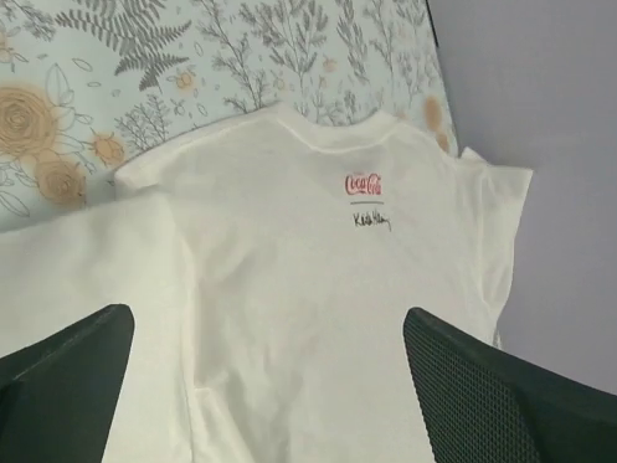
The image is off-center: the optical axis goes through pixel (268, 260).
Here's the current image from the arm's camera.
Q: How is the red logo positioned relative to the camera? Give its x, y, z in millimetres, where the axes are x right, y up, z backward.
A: (88, 75, -481)
